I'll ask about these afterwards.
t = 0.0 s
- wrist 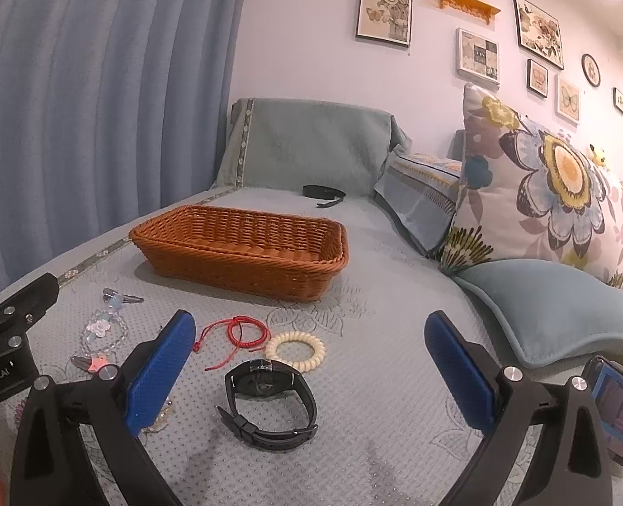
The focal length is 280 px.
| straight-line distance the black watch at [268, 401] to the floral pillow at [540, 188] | 53.6 cm. |
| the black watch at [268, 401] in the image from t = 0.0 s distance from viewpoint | 19.6 cm. |
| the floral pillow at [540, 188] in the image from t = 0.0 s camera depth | 37.1 cm. |
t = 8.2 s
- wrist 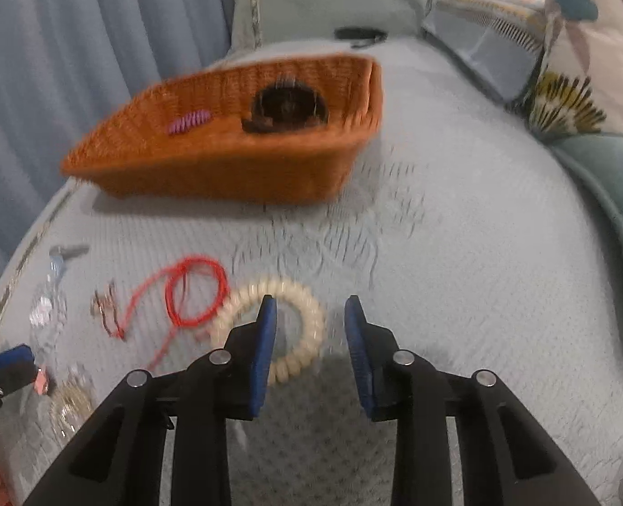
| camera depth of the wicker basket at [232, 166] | 14.3 cm. |
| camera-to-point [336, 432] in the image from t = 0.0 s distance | 17.4 cm. |
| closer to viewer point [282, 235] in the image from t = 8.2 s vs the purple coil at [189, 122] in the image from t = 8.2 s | Point [282, 235] in the image from t = 8.2 s. |
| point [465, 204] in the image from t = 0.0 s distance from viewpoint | 44.8 cm. |
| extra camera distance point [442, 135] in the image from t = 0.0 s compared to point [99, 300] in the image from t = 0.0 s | 104.6 cm. |
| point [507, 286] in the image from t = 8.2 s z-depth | 13.1 cm. |
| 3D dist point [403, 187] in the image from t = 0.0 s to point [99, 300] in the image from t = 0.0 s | 92.1 cm. |
